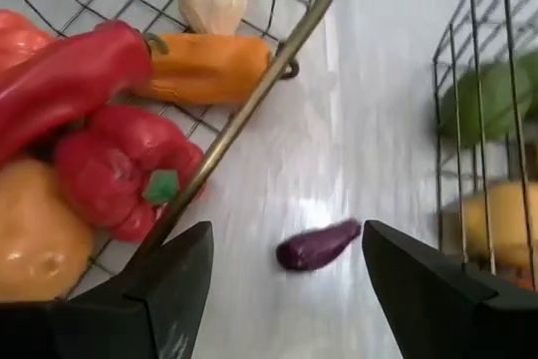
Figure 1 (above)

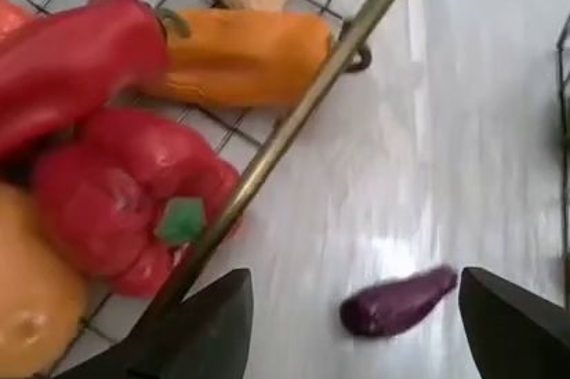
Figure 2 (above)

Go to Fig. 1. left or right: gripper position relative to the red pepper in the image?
right

